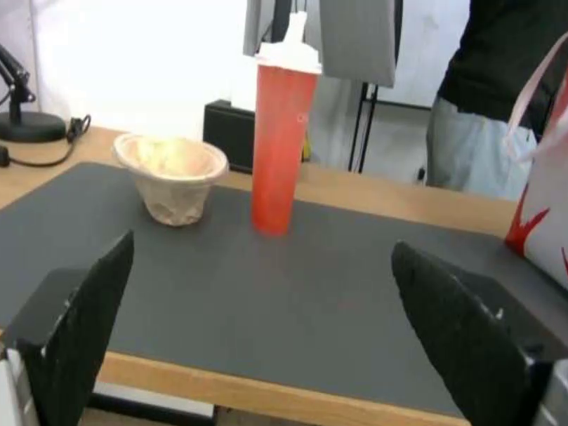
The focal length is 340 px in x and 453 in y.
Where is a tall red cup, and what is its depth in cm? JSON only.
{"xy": [284, 88], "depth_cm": 41.6}
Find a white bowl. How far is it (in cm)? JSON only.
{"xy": [186, 181], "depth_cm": 40.0}
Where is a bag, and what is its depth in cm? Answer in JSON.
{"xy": [539, 236], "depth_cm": 49.8}
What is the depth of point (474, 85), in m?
1.076
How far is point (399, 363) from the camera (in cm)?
30.1
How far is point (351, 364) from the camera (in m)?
0.293
